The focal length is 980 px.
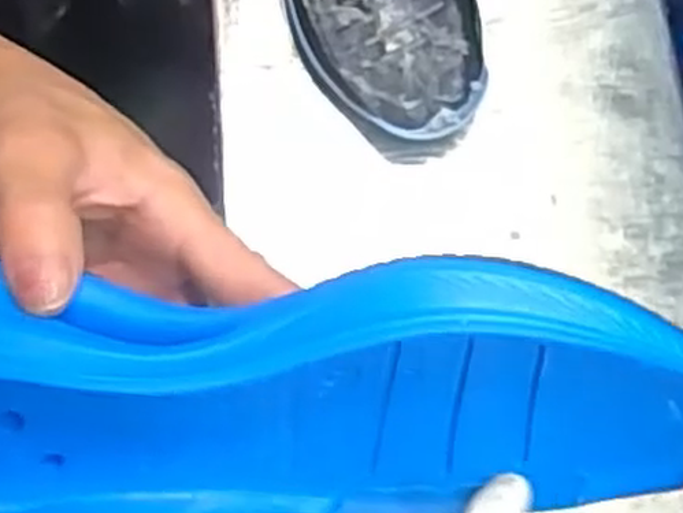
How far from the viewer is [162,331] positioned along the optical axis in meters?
0.291

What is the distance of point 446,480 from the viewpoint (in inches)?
13.32

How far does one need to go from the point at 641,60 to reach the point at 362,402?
0.992ft

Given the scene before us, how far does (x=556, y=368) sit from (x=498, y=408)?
0.028 meters

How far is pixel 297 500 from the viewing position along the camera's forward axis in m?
0.332

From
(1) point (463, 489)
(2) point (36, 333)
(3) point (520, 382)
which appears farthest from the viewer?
(1) point (463, 489)

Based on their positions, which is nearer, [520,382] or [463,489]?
[520,382]

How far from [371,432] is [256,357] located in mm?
60

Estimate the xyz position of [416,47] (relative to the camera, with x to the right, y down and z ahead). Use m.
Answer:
(0.039, -0.109, 0.509)

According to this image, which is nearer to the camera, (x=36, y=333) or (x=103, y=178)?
(x=36, y=333)

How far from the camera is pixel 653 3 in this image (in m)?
0.538

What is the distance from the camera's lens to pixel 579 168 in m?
0.513

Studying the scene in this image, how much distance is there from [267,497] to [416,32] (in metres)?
0.274

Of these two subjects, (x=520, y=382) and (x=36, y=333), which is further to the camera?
(x=520, y=382)

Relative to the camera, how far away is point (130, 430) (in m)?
0.307

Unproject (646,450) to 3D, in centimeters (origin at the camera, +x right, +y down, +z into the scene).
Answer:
(9.1, 5.7, 31.8)

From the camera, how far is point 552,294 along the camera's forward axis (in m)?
0.277

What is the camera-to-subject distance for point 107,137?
325mm

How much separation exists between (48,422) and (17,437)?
1.2cm

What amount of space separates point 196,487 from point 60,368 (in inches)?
2.95

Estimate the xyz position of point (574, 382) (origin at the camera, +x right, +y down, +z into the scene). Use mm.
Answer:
(66, 35, 299)

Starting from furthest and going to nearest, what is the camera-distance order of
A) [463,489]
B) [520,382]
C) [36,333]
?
[463,489], [520,382], [36,333]

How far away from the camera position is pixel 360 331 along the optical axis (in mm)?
276
